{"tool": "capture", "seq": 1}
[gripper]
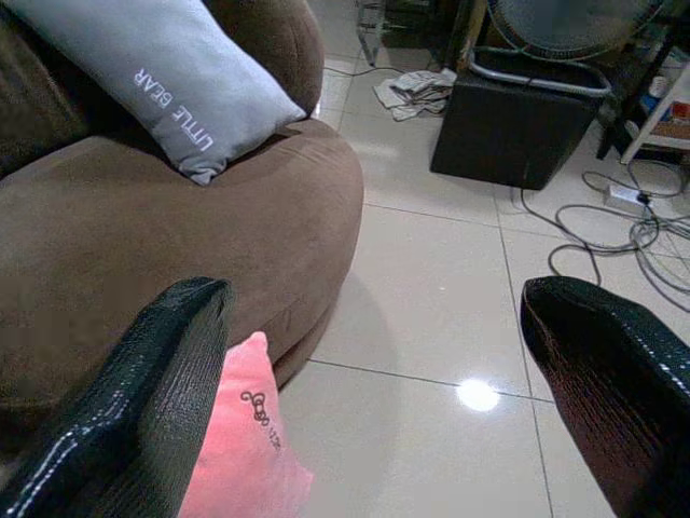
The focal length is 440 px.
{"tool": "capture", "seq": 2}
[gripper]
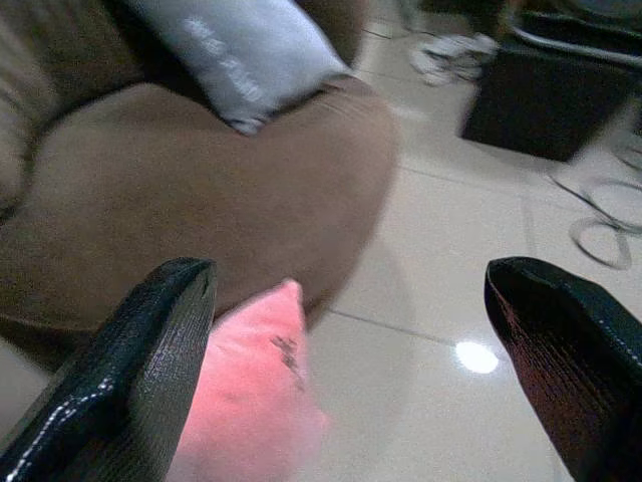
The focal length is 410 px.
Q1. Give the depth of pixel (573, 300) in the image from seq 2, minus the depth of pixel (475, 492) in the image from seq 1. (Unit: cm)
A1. -71.5

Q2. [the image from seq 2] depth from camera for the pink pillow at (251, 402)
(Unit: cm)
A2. 49.4

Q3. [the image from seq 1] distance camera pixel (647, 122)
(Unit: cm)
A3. 146.4

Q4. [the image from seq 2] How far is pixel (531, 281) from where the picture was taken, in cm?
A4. 8.1

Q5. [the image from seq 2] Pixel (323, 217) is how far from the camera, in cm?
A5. 59.9

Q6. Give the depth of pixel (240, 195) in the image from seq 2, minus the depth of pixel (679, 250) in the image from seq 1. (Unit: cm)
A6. -69.3

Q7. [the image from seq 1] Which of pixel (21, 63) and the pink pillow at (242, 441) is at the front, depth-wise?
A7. pink pillow at (242, 441)

